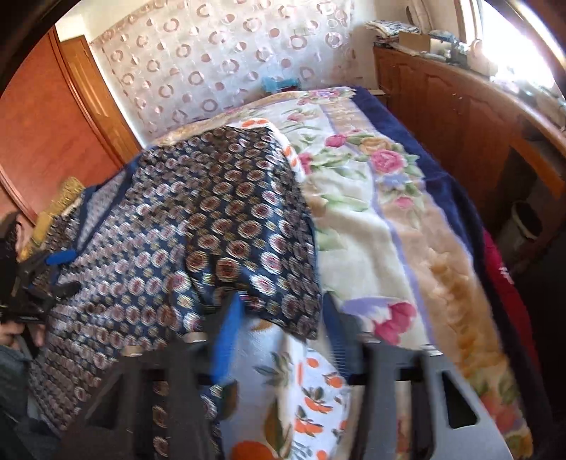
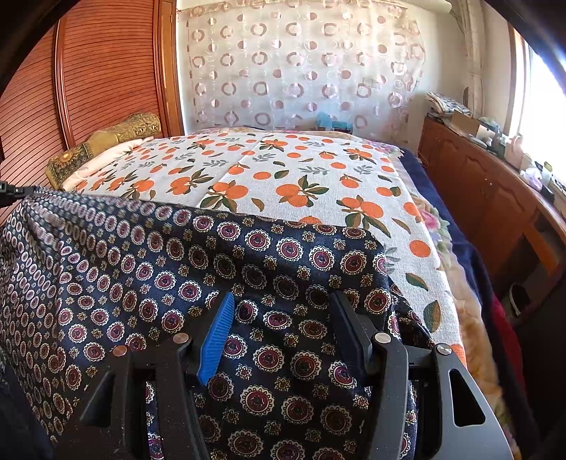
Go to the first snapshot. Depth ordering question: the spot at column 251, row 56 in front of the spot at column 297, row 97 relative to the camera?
No.
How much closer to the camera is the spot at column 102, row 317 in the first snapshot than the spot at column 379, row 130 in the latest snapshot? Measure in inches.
58.0 inches.
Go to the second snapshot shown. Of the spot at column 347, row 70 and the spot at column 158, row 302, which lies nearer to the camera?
The spot at column 158, row 302.
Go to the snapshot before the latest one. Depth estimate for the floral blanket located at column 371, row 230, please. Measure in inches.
~16.9 inches.
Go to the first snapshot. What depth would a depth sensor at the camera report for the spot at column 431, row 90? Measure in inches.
~29.7 inches.
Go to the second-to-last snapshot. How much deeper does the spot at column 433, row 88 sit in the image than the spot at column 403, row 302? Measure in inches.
~15.9 inches.
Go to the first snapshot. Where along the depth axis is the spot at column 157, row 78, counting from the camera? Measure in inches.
~50.4 inches.
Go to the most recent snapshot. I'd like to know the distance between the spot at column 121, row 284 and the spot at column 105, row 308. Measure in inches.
~0.9 inches.
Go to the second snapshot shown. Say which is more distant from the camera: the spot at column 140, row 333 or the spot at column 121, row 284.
The spot at column 121, row 284.
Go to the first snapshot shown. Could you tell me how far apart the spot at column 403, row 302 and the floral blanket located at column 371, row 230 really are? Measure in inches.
~6.5 inches.
